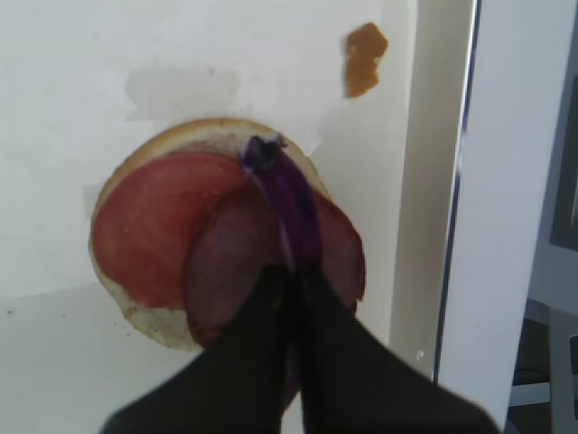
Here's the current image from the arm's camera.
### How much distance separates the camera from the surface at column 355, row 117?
17.1cm

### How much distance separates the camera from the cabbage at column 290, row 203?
12.5cm

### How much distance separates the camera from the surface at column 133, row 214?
14.2cm

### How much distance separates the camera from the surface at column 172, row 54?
15.2cm

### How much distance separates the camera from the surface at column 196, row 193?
14.1cm

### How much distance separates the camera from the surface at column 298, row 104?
16.5cm

